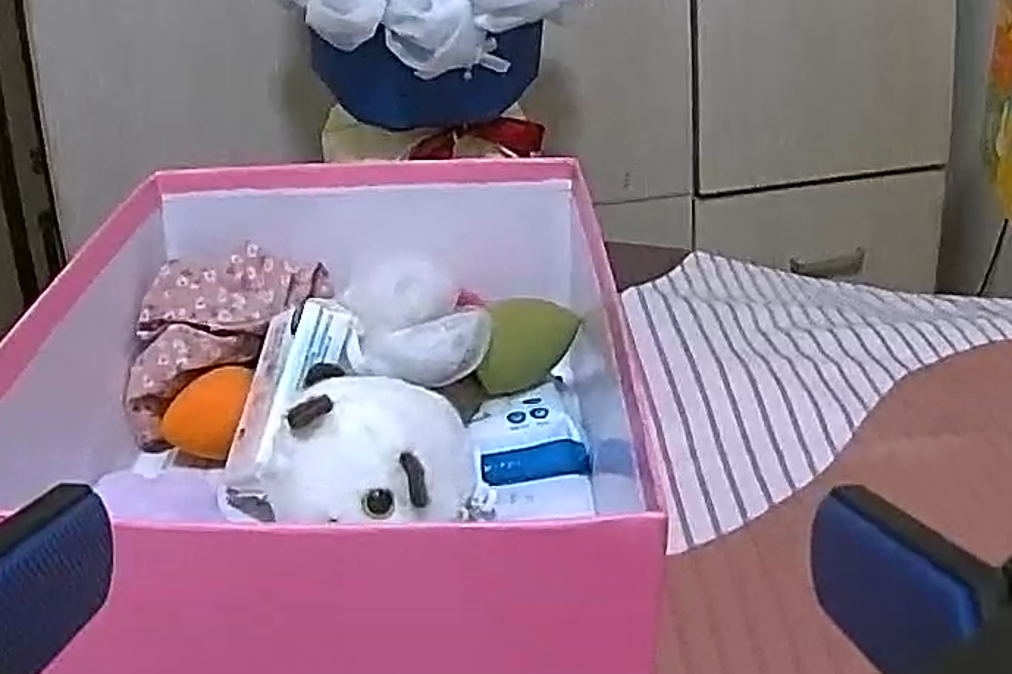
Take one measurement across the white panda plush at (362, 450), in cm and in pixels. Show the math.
Real size ≈ 7.3 cm
Edges: (269, 450), (472, 450)
Size in pixels = 472 - 269 = 203 px
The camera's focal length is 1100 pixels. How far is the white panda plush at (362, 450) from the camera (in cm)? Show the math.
Distance from the camera = focal length × real size / size in pixels = 1100 × 7.3 / 203 = 39.6 cm
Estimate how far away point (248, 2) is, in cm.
109.2
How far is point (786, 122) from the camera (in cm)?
122.1
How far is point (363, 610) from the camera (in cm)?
25.4
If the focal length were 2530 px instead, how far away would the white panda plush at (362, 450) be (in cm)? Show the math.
Distance from the camera = focal length × real size / size in pixels = 2530 × 7.3 / 203 = 91.0 cm
